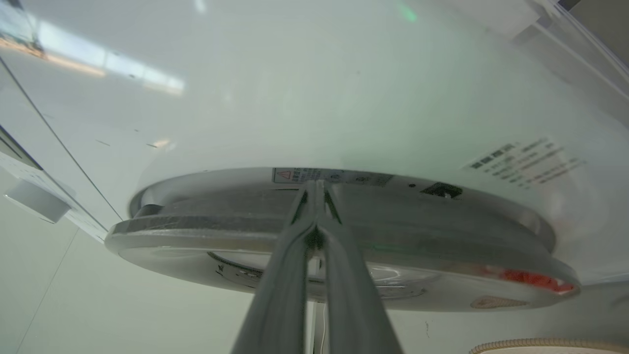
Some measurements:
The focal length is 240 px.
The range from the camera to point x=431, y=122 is 10.6 cm.
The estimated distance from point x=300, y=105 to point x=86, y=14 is 7.7 cm.
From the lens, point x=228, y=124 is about 11.4 cm away.
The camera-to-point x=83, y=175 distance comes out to 17.6 cm.
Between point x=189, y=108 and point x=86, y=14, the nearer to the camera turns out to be point x=86, y=14.
